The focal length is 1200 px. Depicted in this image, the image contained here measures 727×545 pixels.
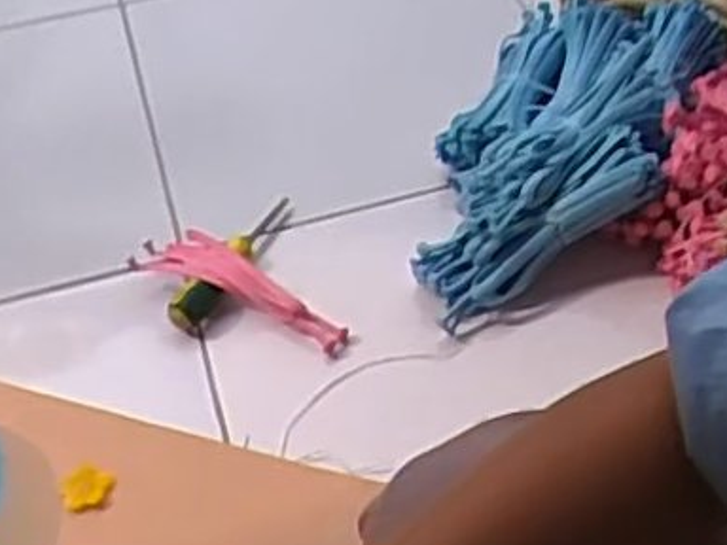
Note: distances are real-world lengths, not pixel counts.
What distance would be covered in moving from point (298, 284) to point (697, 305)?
61.8 cm

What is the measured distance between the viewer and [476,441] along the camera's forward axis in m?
0.445

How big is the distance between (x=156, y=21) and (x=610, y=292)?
60.8 centimetres

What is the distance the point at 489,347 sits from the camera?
92.0 cm

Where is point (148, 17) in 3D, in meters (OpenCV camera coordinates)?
(-0.222, -0.265, 1.280)

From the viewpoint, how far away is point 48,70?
1328 mm

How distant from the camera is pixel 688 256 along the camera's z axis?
2.853 feet

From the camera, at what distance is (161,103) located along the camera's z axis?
4.729 feet

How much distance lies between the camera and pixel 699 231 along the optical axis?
2.825 ft

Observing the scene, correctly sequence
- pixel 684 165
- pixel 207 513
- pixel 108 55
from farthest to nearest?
pixel 108 55
pixel 684 165
pixel 207 513

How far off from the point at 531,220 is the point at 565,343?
0.102 metres

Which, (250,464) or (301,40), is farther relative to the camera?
(301,40)

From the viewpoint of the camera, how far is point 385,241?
0.992 meters

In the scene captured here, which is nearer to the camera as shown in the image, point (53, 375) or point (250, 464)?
point (250, 464)

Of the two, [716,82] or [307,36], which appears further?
[307,36]

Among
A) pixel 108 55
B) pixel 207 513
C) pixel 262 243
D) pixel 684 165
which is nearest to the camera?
pixel 207 513

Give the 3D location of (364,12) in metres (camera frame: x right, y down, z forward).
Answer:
(0.002, -0.291, 1.356)

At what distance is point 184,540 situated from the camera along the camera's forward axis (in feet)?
1.837

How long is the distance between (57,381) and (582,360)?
39.8 centimetres

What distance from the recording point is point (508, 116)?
3.286ft

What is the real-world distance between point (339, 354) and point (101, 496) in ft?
1.159

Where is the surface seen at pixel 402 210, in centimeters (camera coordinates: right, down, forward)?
(3.3, -5.2, 102.3)

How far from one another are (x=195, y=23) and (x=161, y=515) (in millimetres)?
831
